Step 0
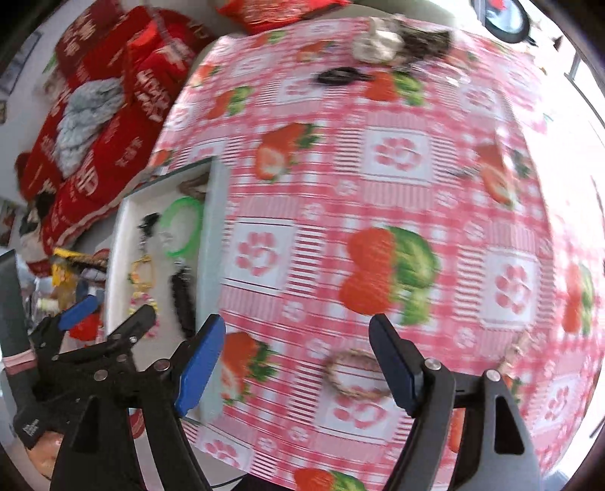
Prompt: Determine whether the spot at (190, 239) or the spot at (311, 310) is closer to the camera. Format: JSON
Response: {"value": "spot at (311, 310)"}

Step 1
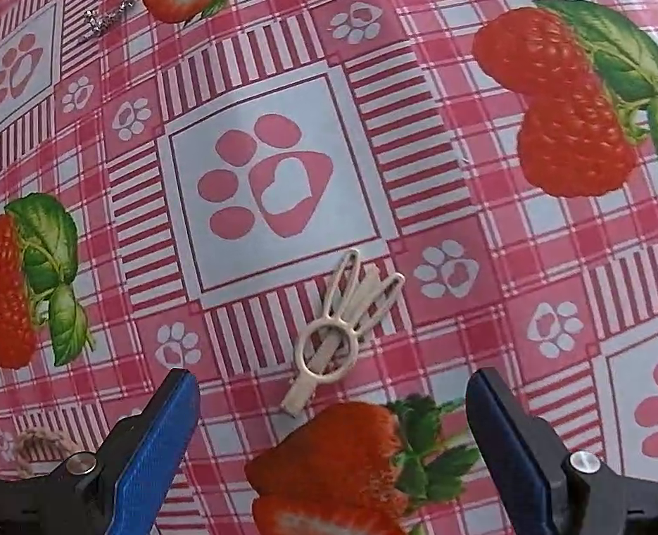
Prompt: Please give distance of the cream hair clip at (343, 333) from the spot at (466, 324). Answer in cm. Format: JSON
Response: {"value_cm": 3.9}

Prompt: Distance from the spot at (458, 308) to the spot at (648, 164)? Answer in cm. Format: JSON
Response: {"value_cm": 9.1}

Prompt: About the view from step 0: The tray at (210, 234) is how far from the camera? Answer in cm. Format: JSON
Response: {"value_cm": 22.1}

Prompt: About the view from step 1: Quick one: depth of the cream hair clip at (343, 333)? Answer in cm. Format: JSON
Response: {"value_cm": 13.5}

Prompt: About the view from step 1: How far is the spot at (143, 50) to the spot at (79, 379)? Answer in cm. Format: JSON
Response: {"value_cm": 14.5}

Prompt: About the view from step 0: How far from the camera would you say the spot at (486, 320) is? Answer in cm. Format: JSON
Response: {"value_cm": 14.7}

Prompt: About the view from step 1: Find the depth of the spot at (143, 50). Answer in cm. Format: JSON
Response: {"value_cm": 16.1}

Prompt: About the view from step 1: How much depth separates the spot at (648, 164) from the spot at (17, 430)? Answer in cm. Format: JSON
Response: {"value_cm": 4.3}

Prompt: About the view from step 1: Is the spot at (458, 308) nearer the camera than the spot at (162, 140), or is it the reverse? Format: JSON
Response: {"value": "spot at (458, 308)"}

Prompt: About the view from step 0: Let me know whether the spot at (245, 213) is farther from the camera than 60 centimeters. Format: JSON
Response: {"value": false}

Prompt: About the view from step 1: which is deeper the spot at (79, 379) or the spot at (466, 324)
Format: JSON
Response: {"value": "spot at (79, 379)"}

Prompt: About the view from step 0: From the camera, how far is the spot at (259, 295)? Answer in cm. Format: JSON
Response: {"value_cm": 22.1}

